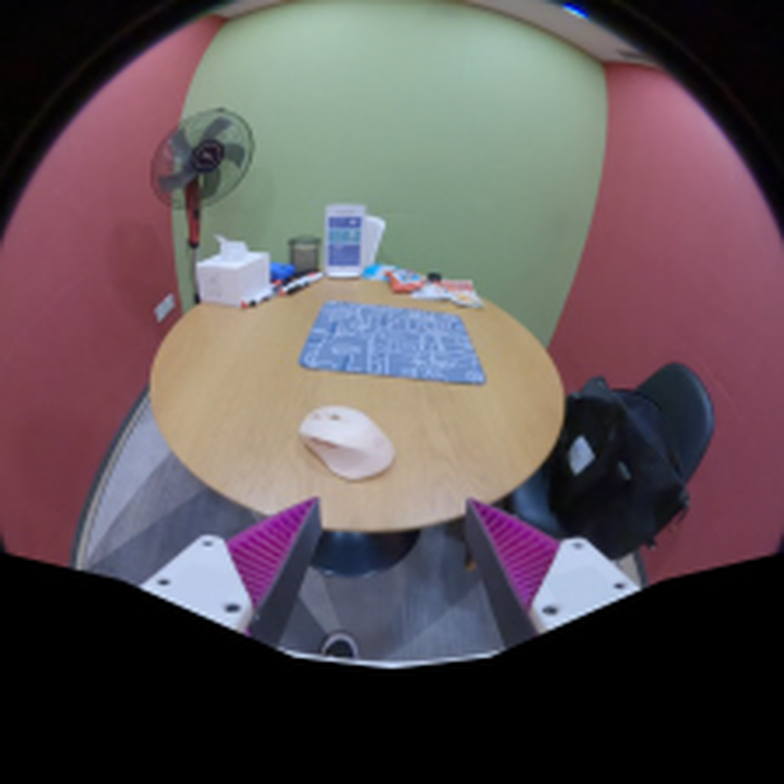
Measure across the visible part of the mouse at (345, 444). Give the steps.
Real size ≈ 6.8 cm
Opposite edges: (325, 465), (370, 420)
Size in the image = sqrt((370 - 325)^2 + (465 - 420)^2) = 64 px
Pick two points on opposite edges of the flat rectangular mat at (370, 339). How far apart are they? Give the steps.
Real size ≈ 30.9 cm
Opposite edges: (308, 333), (475, 350)
Size in the image = sqrt((475 - 308)^2 + (350 - 333)^2) = 168 px
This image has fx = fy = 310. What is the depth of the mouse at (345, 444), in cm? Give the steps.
Depth = focal length * real size / size in the image = 310 * 6.8 / 64 = 32.9 cm
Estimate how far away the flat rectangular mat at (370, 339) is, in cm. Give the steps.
Depth = focal length * real size / size in the image = 310 * 30.9 / 168 = 57.0 cm
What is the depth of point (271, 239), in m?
1.37
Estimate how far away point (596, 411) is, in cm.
58.0
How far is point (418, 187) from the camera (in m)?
1.26
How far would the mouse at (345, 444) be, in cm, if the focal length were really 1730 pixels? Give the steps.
Depth = focal length * real size / size in the image = 1730 * 6.8 / 64 = 183.8 cm
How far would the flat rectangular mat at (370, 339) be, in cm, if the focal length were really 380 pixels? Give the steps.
Depth = focal length * real size / size in the image = 380 * 30.9 / 168 = 69.9 cm
